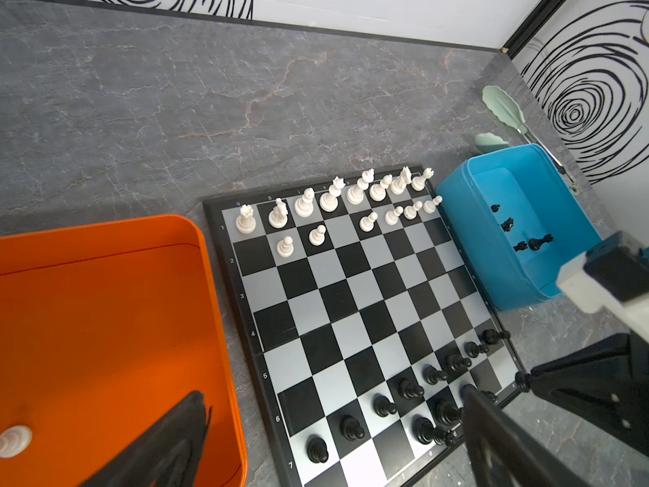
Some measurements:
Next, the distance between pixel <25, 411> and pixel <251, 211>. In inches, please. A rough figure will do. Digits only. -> 8
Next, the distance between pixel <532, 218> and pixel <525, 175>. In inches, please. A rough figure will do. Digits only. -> 3
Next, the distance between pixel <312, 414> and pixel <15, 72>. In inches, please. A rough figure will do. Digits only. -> 16
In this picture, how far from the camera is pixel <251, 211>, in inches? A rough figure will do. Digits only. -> 10
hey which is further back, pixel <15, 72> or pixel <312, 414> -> pixel <15, 72>
